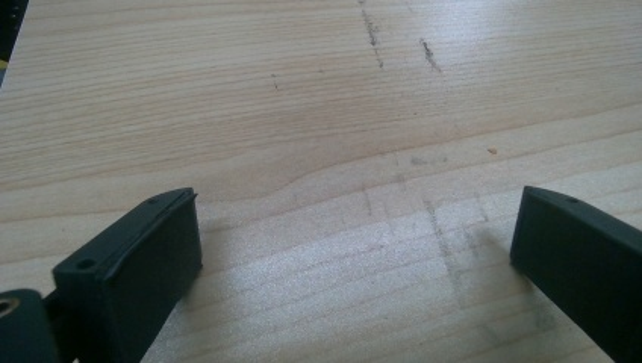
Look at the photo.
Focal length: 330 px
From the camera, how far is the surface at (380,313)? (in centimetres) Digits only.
9.0
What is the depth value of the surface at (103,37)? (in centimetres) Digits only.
14.1
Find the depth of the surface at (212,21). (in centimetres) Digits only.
14.5
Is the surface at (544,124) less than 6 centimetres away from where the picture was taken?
Nope
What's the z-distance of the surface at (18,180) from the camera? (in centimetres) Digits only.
11.0
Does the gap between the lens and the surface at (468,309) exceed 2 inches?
Yep
